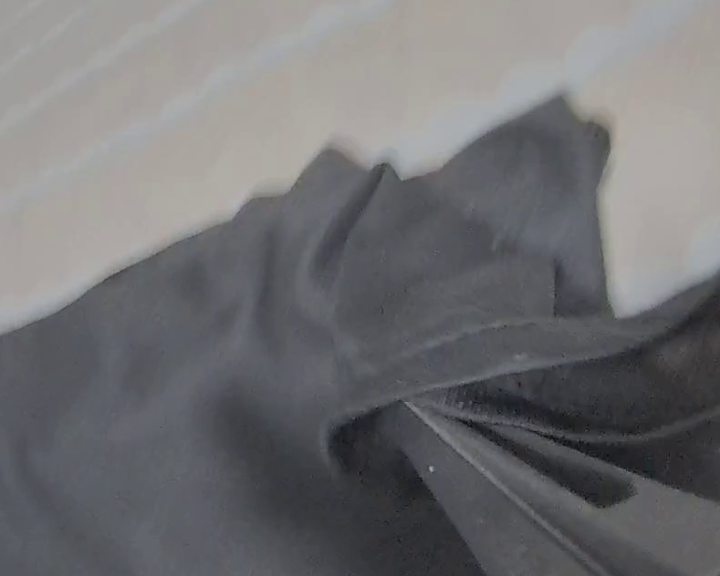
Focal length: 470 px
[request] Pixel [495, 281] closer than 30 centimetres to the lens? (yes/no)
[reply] Yes.
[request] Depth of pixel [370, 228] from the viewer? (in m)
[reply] ~0.142 metres.
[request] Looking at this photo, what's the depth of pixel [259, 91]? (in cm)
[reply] ~19.0 centimetres.
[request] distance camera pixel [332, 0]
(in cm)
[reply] ~19.3 centimetres.
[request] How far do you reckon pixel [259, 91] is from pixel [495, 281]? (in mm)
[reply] ~130 millimetres.
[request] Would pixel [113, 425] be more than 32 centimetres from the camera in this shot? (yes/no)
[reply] No.
